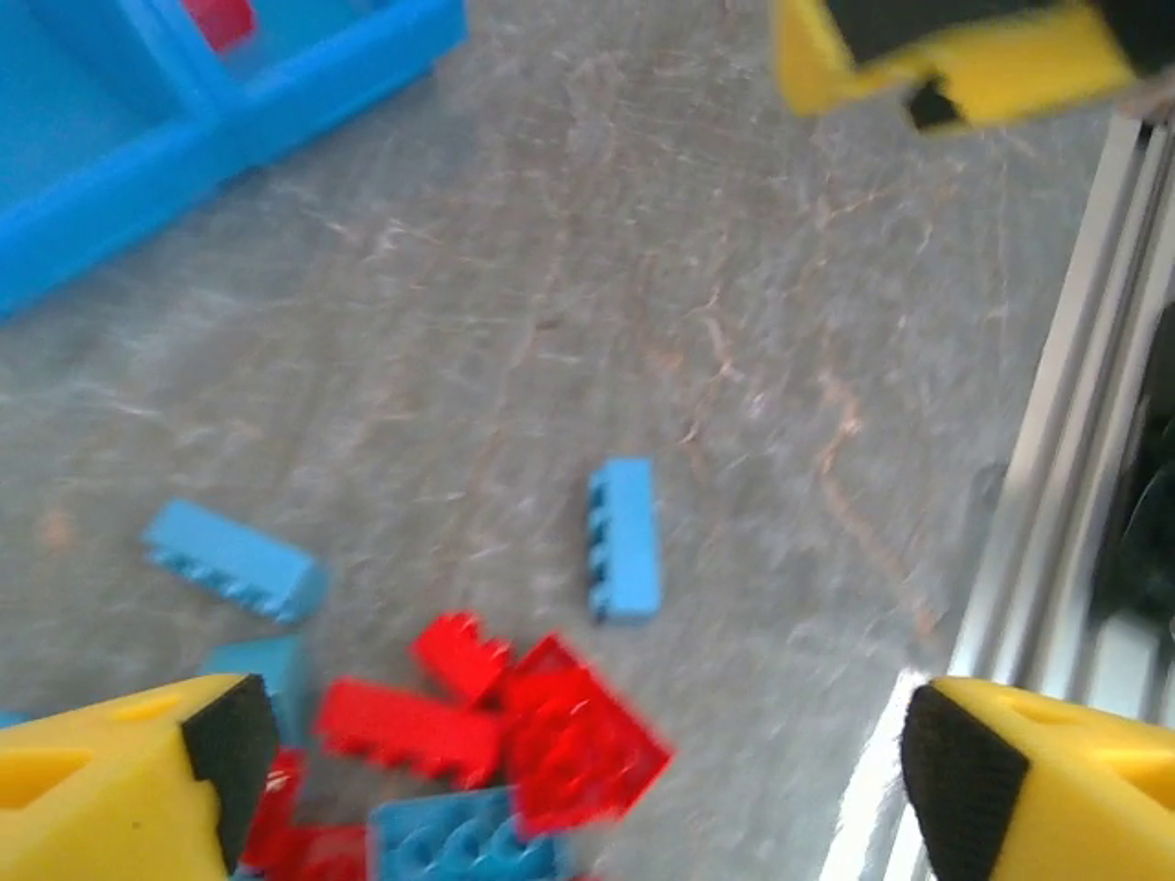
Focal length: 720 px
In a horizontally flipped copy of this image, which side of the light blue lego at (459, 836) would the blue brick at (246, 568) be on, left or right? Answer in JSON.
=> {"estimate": "right"}
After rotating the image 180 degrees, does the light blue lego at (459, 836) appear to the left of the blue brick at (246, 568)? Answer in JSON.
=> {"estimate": "yes"}
